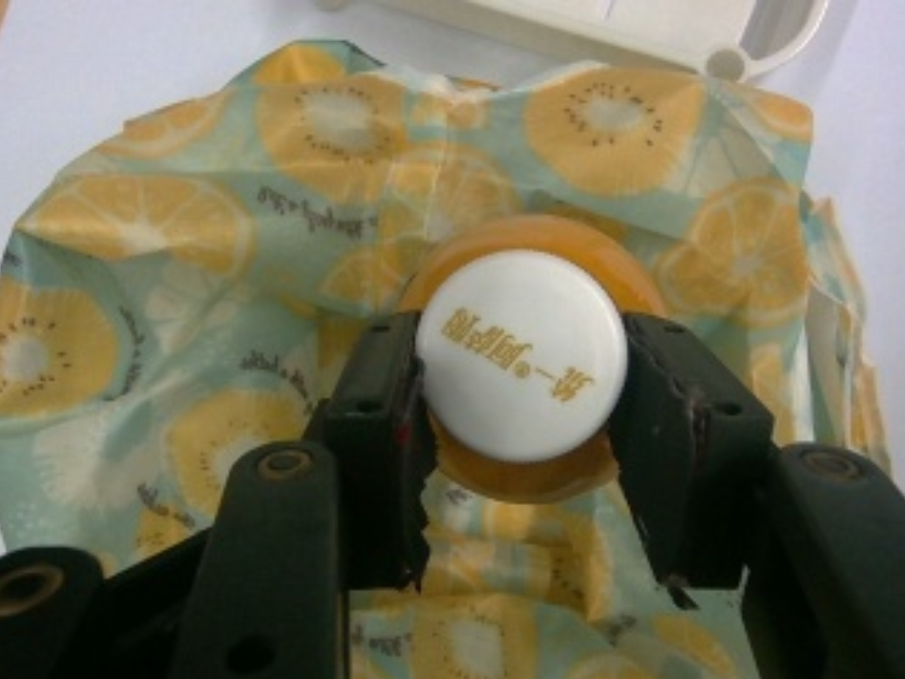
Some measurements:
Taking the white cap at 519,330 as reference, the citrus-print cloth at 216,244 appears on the left side in the photo.
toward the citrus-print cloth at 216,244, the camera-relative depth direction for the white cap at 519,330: farther
